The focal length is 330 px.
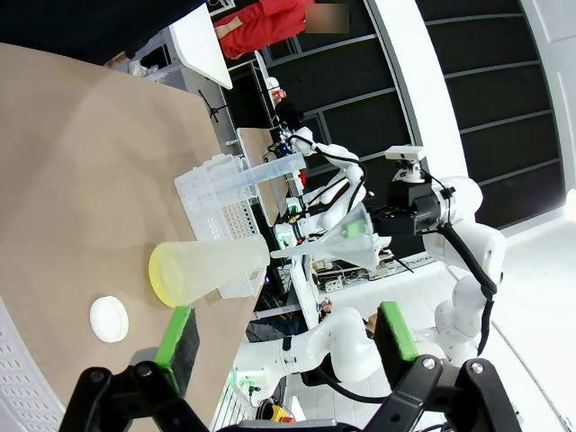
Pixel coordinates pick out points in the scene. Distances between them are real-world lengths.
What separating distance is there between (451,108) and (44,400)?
14.631 feet

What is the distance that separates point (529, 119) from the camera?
3.56 m

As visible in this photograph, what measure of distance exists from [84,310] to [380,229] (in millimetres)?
428

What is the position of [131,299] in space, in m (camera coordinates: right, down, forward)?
(-0.199, 0.099, 0.380)

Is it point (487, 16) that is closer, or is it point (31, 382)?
point (31, 382)

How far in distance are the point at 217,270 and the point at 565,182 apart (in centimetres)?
558.0

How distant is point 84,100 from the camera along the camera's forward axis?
1.215ft

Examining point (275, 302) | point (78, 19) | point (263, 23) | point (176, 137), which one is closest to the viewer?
point (78, 19)

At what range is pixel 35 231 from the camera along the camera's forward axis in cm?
25.4

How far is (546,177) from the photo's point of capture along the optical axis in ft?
12.37

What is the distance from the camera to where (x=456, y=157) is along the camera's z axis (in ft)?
12.53

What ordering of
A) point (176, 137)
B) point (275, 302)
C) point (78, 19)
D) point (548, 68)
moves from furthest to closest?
point (548, 68)
point (275, 302)
point (176, 137)
point (78, 19)

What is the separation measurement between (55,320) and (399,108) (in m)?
4.31

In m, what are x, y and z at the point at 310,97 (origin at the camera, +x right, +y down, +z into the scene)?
(0.319, -1.621, 4.029)

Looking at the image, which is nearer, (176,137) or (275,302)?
(176,137)

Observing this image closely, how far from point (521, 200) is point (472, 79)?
1.90 meters

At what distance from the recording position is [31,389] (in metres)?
0.15

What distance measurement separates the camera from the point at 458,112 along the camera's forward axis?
144.80 inches

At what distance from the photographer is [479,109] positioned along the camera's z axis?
362.7cm

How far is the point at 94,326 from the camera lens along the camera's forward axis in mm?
295

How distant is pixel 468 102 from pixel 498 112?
0.50 meters

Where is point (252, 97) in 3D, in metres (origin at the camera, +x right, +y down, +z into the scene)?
(-0.451, -1.651, 4.097)

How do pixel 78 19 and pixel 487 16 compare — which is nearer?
pixel 78 19
